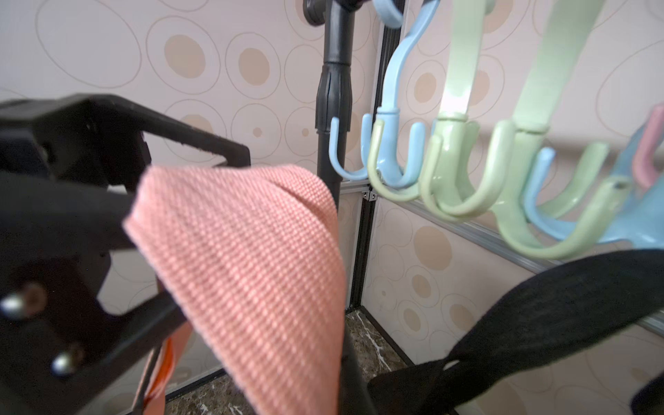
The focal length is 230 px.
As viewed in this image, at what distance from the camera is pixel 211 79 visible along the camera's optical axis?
407 millimetres

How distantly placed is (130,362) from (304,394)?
0.193 feet

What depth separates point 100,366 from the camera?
6.6 centimetres

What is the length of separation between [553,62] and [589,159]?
0.05m

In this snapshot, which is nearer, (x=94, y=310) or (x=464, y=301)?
(x=94, y=310)

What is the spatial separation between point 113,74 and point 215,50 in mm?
151

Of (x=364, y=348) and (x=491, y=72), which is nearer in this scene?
(x=491, y=72)

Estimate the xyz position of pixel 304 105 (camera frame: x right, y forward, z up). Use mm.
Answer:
(-62, 517, 213)

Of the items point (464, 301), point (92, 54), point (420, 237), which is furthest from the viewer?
point (420, 237)

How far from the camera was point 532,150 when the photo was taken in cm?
9.6

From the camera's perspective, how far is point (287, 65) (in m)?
0.47

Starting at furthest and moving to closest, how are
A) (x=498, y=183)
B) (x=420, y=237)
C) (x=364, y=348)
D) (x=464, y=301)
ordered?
(x=364, y=348) > (x=420, y=237) > (x=464, y=301) > (x=498, y=183)

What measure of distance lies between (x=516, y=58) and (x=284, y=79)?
410 mm

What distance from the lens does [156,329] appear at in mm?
74

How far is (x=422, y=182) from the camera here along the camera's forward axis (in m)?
0.12

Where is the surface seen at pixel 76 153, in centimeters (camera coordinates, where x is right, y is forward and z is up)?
(-10.6, 9.5, 2.1)

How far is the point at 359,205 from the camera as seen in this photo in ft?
2.38

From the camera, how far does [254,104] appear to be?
0.46 m

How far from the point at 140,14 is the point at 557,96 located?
493 mm

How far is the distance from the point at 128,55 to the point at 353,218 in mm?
590

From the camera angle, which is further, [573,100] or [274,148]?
[274,148]

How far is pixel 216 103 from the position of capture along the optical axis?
0.42 meters

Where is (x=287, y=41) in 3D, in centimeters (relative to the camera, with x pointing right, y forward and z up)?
(-8.8, 45.1, 30.2)
